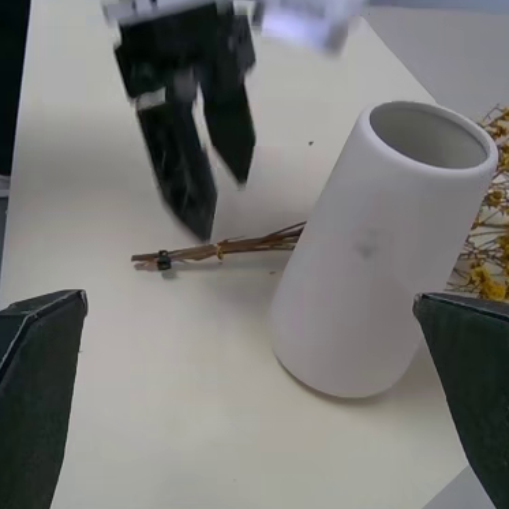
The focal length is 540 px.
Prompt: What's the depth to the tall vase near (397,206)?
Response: around 214 millimeters

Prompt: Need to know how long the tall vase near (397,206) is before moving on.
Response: around 151 millimeters

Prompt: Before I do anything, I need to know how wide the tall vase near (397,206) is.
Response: around 68 millimeters

